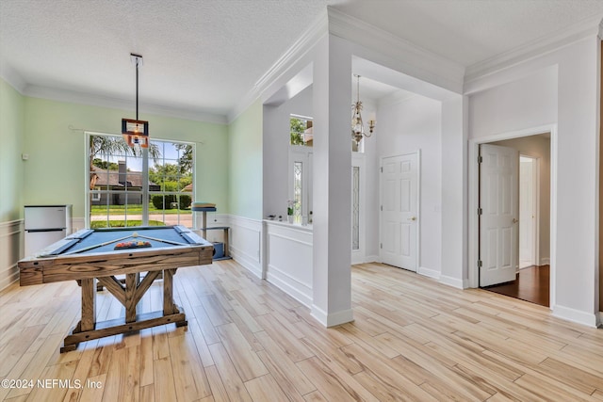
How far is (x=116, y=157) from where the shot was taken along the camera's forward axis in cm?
515

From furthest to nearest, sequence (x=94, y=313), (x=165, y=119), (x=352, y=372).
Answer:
1. (x=165, y=119)
2. (x=94, y=313)
3. (x=352, y=372)

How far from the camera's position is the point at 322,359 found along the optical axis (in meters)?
2.15

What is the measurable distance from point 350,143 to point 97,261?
97.8 inches

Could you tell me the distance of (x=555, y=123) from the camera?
310cm

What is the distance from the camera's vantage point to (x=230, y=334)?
8.32ft

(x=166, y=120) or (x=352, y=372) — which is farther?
(x=166, y=120)

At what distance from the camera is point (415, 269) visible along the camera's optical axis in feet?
15.4

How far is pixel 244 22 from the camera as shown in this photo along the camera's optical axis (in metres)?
2.81

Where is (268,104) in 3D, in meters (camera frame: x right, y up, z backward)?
(-0.51, 1.51, -4.27)

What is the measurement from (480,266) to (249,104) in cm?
450

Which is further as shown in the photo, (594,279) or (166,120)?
(166,120)

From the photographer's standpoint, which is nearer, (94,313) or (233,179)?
(94,313)

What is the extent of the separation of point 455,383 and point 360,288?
6.52 ft

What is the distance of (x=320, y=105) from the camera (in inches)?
112

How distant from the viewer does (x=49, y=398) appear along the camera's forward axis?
5.62 feet

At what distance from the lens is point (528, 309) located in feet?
10.3

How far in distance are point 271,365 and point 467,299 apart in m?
2.70

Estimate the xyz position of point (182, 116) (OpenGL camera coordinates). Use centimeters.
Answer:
(-244, 174, -562)

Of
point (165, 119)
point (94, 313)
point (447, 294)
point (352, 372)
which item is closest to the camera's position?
point (352, 372)

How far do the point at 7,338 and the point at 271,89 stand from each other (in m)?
3.87

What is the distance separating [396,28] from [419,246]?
3.25 m

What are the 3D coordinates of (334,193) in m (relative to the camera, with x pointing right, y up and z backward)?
(0.33, 0.08, -2.76)
